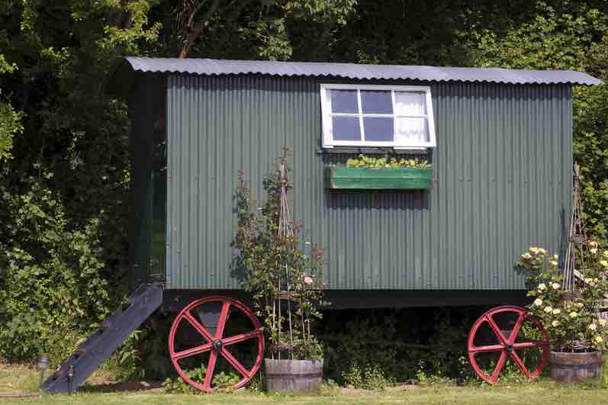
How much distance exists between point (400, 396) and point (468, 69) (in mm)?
4534

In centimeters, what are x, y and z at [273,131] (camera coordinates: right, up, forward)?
(-39, 91, 1496)

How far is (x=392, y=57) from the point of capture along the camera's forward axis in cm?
2387

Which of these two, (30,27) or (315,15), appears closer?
(30,27)

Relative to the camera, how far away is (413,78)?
1522 centimetres

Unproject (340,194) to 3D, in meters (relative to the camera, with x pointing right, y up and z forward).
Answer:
(0.47, 0.11, 15.04)

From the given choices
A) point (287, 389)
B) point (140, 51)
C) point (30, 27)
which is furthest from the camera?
point (140, 51)

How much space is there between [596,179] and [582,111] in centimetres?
129

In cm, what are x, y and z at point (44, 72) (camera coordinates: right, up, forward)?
(-429, 216, 1931)

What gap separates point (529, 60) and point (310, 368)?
1013cm

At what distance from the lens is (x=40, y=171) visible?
1869 cm

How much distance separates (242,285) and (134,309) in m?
1.37

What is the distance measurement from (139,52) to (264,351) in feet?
25.3

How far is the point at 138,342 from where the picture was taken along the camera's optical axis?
17507 millimetres

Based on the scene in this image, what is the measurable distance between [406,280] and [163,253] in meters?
3.16

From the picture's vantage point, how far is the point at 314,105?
15.1m

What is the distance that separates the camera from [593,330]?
15001 mm

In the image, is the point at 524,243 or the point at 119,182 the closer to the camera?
the point at 524,243

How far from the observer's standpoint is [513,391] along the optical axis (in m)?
14.6

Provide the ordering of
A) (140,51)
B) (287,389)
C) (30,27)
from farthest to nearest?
(140,51), (30,27), (287,389)

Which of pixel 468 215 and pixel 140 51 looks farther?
pixel 140 51

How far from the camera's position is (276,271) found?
14.5 metres

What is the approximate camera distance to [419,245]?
1527cm
